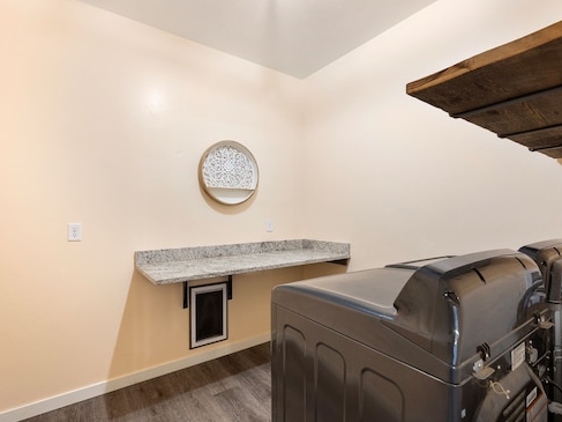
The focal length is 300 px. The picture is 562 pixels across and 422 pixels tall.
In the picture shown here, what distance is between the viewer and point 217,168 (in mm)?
2454

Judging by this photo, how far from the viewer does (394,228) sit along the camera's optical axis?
7.31ft

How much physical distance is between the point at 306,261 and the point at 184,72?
177 centimetres

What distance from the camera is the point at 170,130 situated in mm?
2232

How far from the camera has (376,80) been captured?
2.34m

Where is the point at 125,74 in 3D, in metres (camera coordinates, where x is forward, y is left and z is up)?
(2.05, 1.10, 0.96)

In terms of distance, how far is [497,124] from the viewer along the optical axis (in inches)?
38.6

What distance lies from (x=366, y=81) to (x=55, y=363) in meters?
2.96

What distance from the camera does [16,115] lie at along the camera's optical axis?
5.55ft

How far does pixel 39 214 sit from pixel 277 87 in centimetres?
218

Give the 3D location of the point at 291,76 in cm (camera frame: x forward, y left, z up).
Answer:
(297, -10, 134)

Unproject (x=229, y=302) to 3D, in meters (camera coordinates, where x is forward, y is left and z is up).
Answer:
(2.53, 0.45, -0.78)

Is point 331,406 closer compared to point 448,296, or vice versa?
point 448,296

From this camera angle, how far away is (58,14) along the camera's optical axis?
183cm

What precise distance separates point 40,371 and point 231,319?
1298mm

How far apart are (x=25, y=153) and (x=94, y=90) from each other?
0.58 meters

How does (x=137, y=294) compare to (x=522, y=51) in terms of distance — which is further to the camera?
(x=137, y=294)

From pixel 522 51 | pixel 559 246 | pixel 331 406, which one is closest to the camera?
pixel 522 51

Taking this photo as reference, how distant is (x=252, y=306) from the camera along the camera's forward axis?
267 centimetres

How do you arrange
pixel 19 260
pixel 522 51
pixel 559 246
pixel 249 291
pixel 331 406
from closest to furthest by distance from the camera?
pixel 522 51 → pixel 331 406 → pixel 559 246 → pixel 19 260 → pixel 249 291

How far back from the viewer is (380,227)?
2.32 meters

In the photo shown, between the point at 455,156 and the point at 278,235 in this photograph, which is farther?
the point at 278,235

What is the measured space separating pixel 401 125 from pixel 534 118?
51.3 inches
